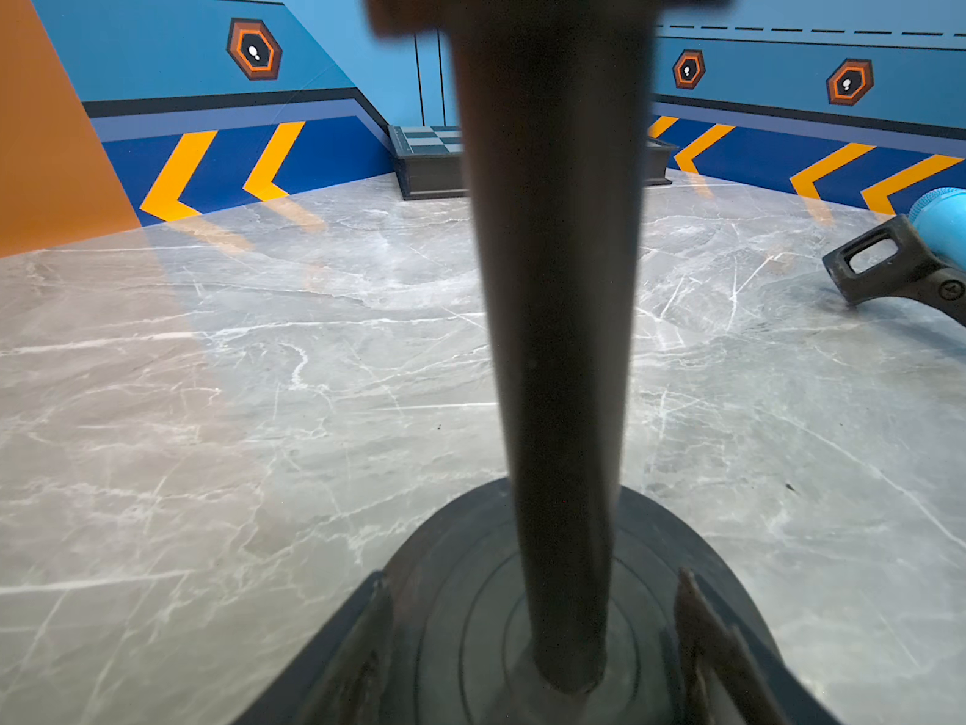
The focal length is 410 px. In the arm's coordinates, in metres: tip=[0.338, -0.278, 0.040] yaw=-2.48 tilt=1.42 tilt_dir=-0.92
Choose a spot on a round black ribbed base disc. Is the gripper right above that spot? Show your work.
Round black ribbed base disc: pixel (465, 683)
Spot straight below the gripper: (535, 611)
Error right in the image ≈ -0.015 m
Error up in the image ≈ -0.014 m
Image right, in the arm's axes = (cos(yaw), sin(yaw)) = (cos(-2.48), sin(-2.48)) = (-0.789, -0.614)
Image up, in the arm's axes = (-sin(yaw), cos(yaw)) = (0.614, -0.789)
Move = error right · image right + error up · image up = -0.015 · (-0.789, -0.614) + (-0.014) · (0.614, -0.789) = (0.003, 0.020) m
Goal = tip + move = (0.338, -0.278) + (0.003, 0.020) = (0.341, -0.258) m
Length of the move = √(0.003² + 0.020²) = 0.02022 m
Lined up (within 0.02 m)? 0.02022 ≥ 0.02, so no
